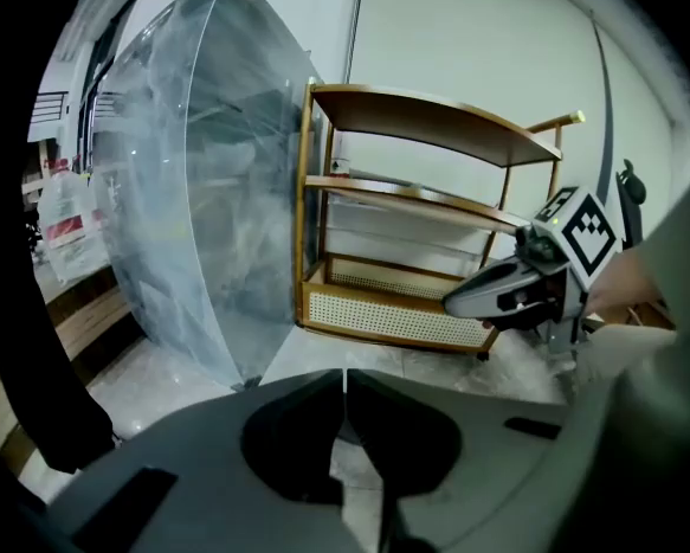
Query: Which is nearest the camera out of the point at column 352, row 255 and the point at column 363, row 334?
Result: The point at column 363, row 334.
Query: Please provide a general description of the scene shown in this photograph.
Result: A wide-angle view shows a wooden shelving unit with a woven lower section standing against a pale wall, beside a large translucent sheet-like covering. A gripper device bearing a black-and-white square marker is visible on the right. Dark gripper fingers occupy the foreground, and a clear plastic container with a red and white label appears on the left.
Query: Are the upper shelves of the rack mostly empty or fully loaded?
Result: Mostly empty
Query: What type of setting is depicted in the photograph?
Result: The setting is an indoor room with pale walls and a light-coloured floor.
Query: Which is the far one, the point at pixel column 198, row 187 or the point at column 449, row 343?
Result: The point at column 449, row 343.
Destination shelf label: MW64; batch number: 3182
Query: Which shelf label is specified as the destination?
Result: MW64
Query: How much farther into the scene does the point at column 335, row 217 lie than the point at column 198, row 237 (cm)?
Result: About 48.1 cm.
